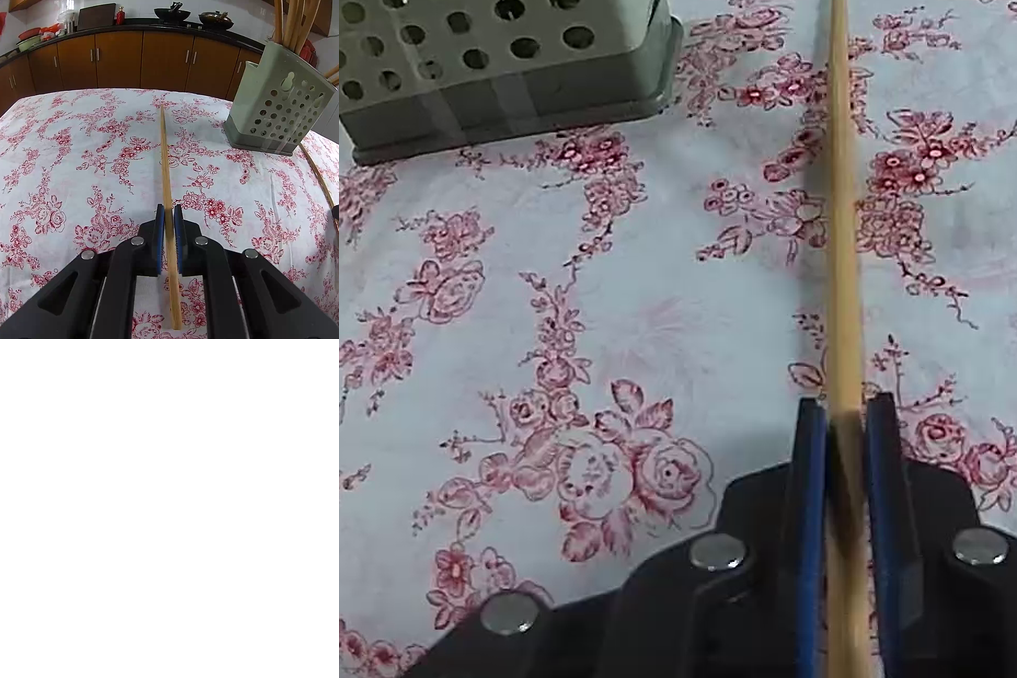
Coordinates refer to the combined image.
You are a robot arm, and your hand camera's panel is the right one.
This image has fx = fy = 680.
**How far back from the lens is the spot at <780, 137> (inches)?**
7.1 in, roughly.

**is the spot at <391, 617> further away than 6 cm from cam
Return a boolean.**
True

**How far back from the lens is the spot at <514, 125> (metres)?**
Looks like 0.209 m.

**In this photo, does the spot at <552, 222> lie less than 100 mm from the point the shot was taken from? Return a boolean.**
False

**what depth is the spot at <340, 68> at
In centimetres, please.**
Looks like 19.7 cm.

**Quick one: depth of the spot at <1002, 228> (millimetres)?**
I'd say 145 mm.

